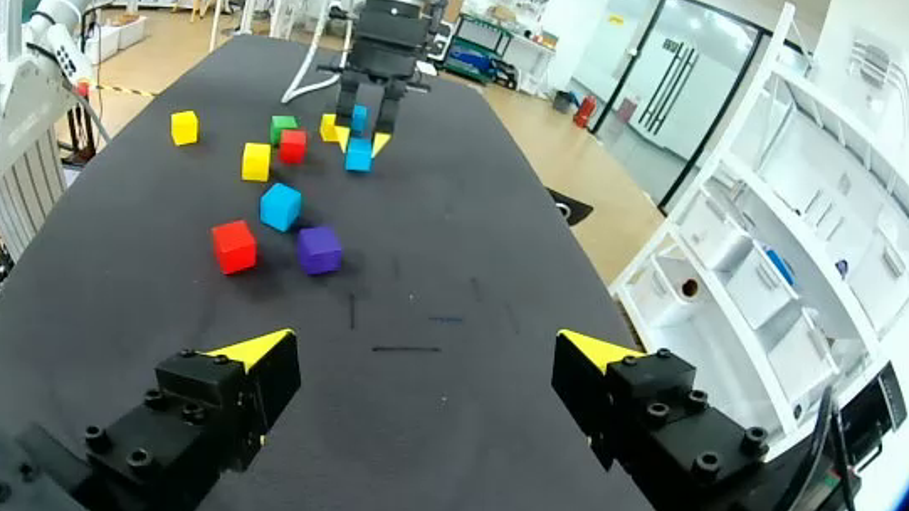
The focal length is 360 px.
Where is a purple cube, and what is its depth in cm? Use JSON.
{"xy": [318, 244], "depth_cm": 28.8}
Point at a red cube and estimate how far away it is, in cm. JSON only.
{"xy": [232, 239], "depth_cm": 25.3}
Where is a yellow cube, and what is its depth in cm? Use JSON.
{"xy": [183, 121], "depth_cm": 34.5}
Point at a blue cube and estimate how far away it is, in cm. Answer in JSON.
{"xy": [281, 205], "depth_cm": 30.8}
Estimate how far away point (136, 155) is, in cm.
30.9
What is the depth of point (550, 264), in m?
0.431
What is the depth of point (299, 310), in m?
0.265
